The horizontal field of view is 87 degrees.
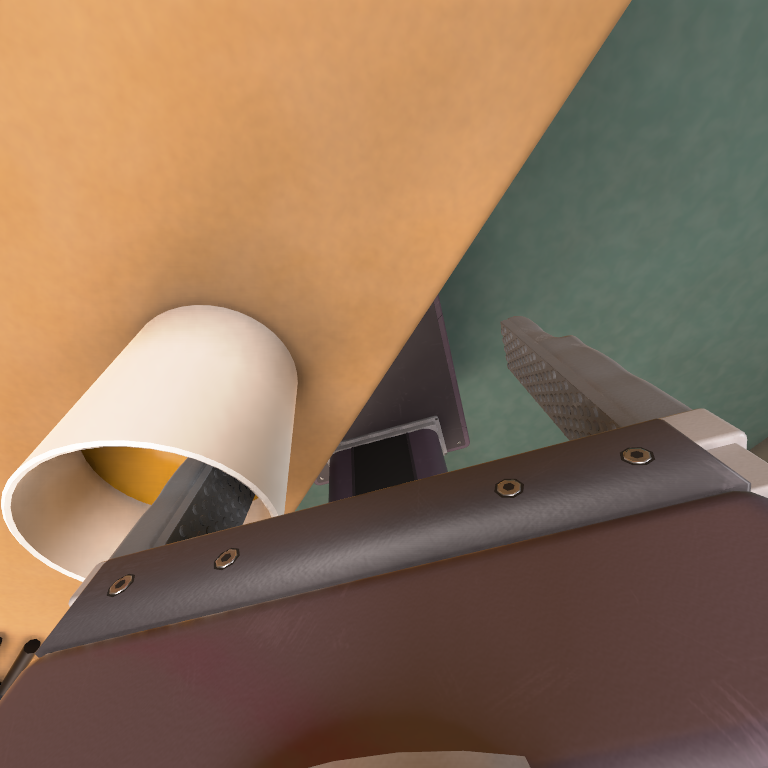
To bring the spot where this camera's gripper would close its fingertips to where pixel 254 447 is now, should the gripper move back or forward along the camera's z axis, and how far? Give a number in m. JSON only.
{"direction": "back", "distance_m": 0.048}

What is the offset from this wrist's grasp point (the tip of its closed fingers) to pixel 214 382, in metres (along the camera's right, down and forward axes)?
(-0.061, 0.001, -0.040)

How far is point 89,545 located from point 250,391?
0.087 meters

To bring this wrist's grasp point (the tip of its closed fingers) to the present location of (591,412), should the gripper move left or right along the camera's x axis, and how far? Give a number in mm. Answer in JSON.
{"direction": "right", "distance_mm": 52}

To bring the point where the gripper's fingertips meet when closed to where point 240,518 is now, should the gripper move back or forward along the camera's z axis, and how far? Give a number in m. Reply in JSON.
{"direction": "back", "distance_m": 0.048}

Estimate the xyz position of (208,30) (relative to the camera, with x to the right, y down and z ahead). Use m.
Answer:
(-0.059, -0.118, 0.135)

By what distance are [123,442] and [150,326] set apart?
0.082 meters

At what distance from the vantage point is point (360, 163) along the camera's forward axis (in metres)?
0.162

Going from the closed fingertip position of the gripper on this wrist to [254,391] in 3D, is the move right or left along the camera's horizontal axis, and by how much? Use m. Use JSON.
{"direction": "left", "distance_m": 0.051}

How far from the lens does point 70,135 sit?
0.486 feet

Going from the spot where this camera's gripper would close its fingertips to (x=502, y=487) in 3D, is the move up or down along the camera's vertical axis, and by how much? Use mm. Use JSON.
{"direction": "down", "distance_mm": 19}

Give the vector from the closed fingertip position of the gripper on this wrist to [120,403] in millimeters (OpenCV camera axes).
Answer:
(-83, 8, -60)

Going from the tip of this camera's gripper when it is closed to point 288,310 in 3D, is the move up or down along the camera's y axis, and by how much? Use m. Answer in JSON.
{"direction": "up", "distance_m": 0.034}

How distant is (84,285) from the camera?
0.592 feet

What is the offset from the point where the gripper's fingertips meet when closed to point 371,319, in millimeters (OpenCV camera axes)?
(-7, -30, 17)

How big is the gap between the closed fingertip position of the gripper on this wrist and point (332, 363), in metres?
0.043

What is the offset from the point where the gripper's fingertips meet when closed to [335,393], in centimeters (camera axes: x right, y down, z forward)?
(-2.8, 0.7, 4.3)

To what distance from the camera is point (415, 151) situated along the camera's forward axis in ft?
0.528

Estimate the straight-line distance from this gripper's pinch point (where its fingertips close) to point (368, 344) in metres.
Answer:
0.033
